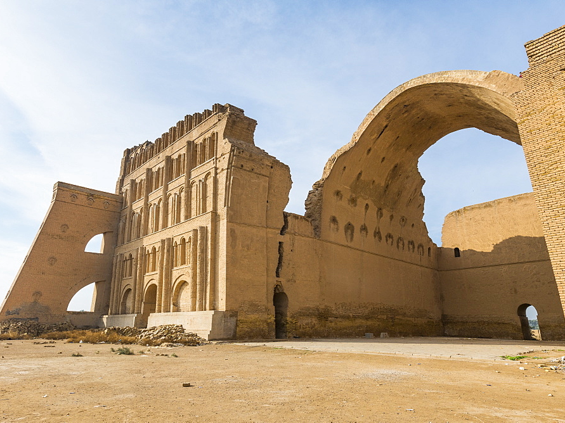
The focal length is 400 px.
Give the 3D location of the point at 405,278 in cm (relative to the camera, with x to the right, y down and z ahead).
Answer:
(772, 425, 2536)

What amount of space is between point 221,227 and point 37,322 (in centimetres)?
1405

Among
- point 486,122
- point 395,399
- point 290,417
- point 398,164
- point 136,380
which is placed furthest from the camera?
point 398,164

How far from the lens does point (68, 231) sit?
25.6 meters

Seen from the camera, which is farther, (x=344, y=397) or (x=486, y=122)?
(x=486, y=122)

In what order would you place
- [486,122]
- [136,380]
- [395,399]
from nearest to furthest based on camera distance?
1. [395,399]
2. [136,380]
3. [486,122]

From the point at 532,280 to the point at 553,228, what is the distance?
16.8 metres

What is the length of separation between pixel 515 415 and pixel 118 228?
27.4 meters

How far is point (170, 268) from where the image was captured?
780 inches

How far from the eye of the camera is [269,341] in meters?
15.6

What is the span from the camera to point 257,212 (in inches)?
716

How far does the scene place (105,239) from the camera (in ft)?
89.8

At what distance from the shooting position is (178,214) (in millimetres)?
21155

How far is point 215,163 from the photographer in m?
18.9

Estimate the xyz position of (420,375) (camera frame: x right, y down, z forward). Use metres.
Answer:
(2.16, 2.58, 6.33)

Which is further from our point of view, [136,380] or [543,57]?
[543,57]

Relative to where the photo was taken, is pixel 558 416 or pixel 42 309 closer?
pixel 558 416

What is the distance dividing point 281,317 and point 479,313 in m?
14.6

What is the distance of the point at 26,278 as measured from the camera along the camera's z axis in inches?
919

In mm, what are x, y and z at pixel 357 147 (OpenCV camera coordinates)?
(3854, -3300, 20576)

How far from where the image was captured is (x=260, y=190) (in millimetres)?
18617

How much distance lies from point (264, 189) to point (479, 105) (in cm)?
953

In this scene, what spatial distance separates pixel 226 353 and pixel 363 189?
14229 mm
